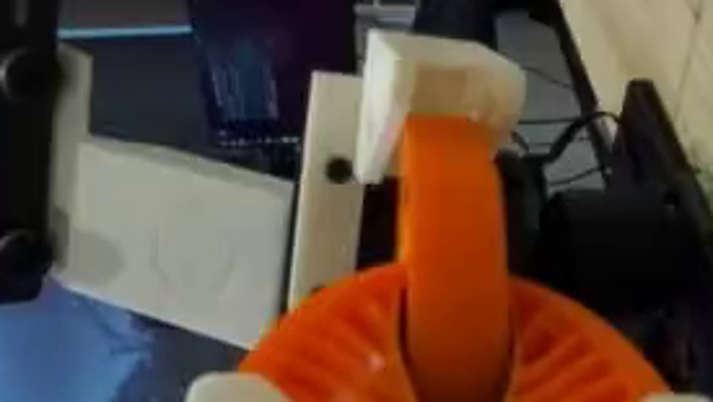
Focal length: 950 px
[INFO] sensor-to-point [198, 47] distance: 229 cm
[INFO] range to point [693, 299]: 44 cm
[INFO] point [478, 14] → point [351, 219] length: 64 cm
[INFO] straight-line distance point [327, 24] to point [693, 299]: 183 cm
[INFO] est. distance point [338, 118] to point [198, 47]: 207 cm
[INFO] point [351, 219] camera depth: 28 cm
